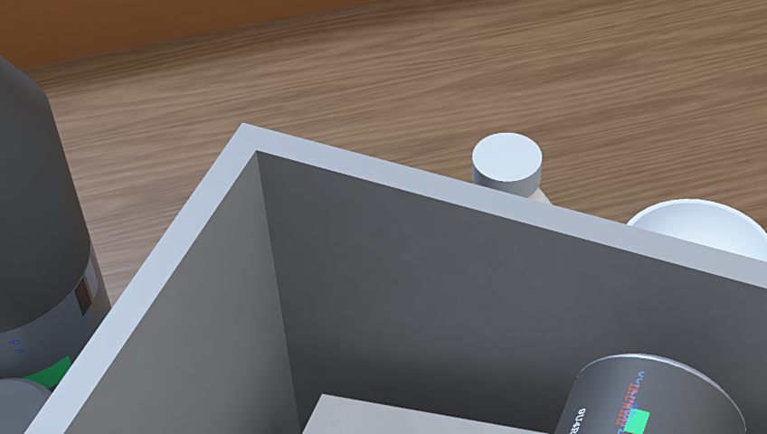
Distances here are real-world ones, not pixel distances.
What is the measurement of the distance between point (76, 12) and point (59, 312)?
376 mm

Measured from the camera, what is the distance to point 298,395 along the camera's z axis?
0.669 m

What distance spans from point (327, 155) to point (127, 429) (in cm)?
13.3

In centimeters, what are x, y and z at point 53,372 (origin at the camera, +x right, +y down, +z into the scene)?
(-14.7, 7.0, 60.1)

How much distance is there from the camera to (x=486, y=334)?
571mm

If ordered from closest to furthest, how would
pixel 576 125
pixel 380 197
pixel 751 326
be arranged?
pixel 751 326 < pixel 380 197 < pixel 576 125

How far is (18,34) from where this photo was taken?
0.908 m

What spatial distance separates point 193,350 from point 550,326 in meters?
0.145

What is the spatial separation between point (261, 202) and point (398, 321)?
0.267ft

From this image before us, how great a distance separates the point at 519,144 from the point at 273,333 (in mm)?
143

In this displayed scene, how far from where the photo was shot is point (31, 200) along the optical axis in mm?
536

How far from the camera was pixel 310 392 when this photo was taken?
2.173 feet

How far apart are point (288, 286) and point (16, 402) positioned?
12.7 centimetres

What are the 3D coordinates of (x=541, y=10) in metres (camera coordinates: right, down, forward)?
(0.111, -0.145, 0.946)

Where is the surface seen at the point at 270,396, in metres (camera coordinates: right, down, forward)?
(-0.053, 0.085, 0.638)

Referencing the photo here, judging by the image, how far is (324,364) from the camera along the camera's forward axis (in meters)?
0.639

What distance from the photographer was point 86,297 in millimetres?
598

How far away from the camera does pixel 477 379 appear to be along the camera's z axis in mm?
597

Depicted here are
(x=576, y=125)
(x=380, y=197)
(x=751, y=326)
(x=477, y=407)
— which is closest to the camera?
(x=751, y=326)

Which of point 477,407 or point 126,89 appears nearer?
point 477,407

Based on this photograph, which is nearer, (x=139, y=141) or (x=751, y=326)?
(x=751, y=326)

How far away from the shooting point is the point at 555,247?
1.689 ft

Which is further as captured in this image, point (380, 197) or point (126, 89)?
point (126, 89)
